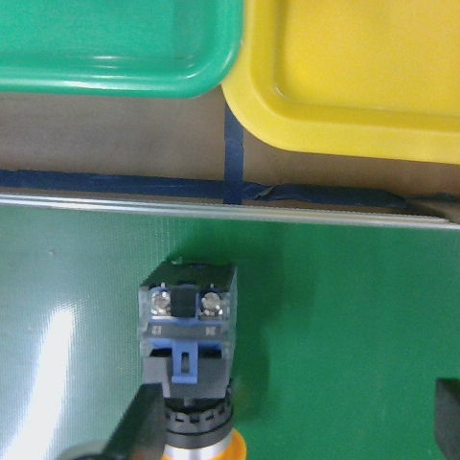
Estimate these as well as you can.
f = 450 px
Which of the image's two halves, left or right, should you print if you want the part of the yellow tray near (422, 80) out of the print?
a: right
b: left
b
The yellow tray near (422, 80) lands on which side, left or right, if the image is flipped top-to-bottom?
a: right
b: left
a
